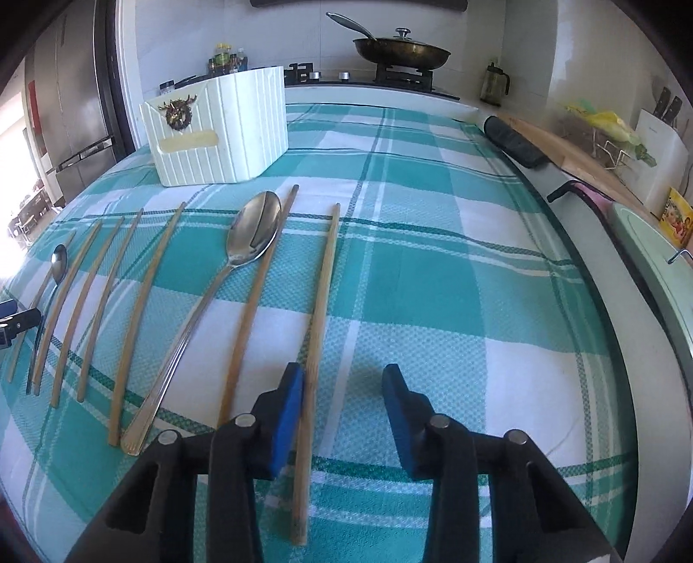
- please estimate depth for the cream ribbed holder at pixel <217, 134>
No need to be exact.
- About 21 cm.
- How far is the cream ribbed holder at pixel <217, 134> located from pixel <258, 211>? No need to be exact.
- 12 cm or so.
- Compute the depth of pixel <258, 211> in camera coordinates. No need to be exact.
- Pixel <258, 211> sits about 18 cm away.
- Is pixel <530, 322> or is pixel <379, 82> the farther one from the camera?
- The more distant is pixel <379, 82>.
